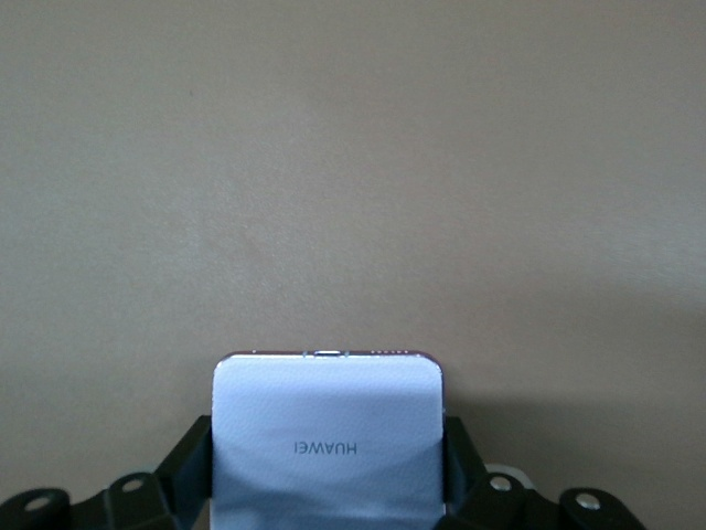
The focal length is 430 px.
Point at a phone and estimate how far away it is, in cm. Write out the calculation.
Pixel: (327, 436)
Edge pixels: (213, 440), (441, 440)
Apparent size = 441 − 213 = 228 px
Physical size ≈ 7.1 cm
Depth = focal length × physical size / apparent size = 430 × 7.1 / 228 = 13.4 cm
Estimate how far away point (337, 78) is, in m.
0.185
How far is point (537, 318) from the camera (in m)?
0.172
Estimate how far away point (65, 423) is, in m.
0.163
